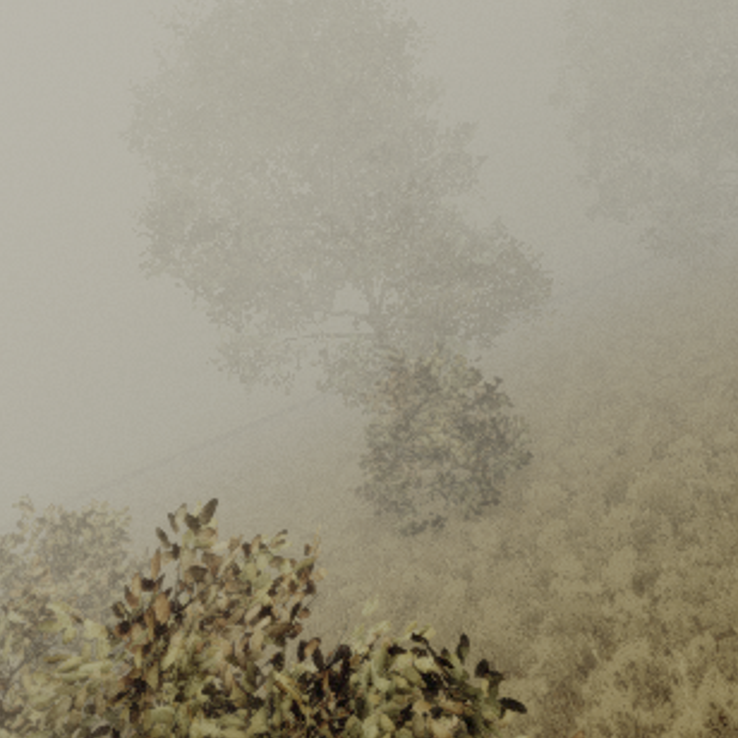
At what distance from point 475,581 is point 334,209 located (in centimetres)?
1809

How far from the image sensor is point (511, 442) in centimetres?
1602

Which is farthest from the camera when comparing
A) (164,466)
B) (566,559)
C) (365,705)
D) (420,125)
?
(164,466)

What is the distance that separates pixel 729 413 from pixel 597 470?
2787 mm

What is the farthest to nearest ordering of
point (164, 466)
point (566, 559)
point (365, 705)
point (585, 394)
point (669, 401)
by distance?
1. point (164, 466)
2. point (585, 394)
3. point (669, 401)
4. point (566, 559)
5. point (365, 705)

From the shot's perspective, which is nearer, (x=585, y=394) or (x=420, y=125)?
(x=585, y=394)

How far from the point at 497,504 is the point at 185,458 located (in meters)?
31.2

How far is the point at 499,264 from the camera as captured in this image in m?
27.3

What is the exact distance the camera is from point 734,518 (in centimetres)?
1065

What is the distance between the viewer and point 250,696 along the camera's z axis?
526 cm

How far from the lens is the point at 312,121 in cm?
2482

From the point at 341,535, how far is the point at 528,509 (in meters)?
5.41

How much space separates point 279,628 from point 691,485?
1041 centimetres

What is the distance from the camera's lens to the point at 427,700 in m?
5.15

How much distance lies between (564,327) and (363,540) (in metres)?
22.4

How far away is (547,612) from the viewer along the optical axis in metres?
11.0

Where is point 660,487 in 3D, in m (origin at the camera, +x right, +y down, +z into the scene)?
(4.50, 1.70, 12.26)

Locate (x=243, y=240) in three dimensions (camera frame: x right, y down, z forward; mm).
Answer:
(-4191, -4454, 25474)

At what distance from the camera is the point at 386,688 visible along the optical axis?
15.9ft

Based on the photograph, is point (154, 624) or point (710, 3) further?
point (710, 3)

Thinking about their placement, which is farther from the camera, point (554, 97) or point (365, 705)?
point (554, 97)

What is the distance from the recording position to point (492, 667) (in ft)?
34.1
